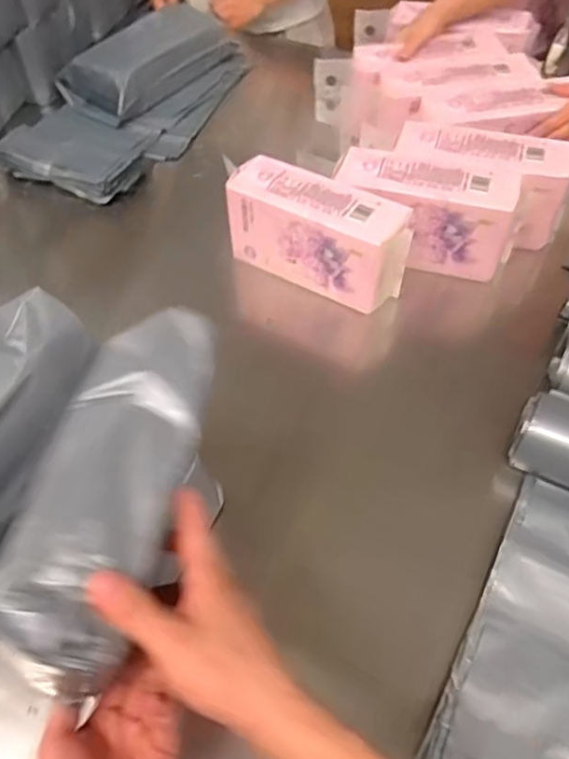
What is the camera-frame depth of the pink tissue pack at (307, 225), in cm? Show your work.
Edge pixels: (225, 195), (407, 261)
Real size across the view ~ 27.7 cm
Size in pixels = sqrt((407 - 225)**2 + (261 - 195)**2) = 194 px
Focal length ~ 610 px
Distance from the camera = focal length * real size / size in pixels = 610 * 27.7 / 194 = 87.1 cm
